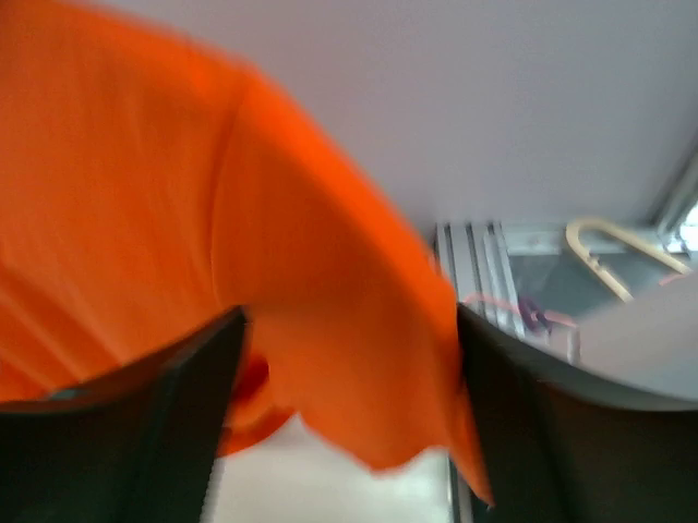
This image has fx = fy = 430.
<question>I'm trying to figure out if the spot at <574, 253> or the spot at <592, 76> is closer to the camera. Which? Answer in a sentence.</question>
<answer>Between the spot at <592, 76> and the spot at <574, 253>, the nearer to the camera turns out to be the spot at <592, 76>.</answer>
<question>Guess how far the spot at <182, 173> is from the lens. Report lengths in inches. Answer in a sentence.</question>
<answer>Relative to the camera, the spot at <182, 173> sits at a depth of 5.2 inches.</answer>
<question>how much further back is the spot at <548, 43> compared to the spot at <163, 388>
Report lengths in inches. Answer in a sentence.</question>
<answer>The front-to-back separation from the spot at <163, 388> back to the spot at <548, 43> is 12.8 inches.</answer>
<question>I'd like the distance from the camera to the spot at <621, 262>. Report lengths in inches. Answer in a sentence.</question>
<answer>The camera sees the spot at <621, 262> at a depth of 20.7 inches.</answer>
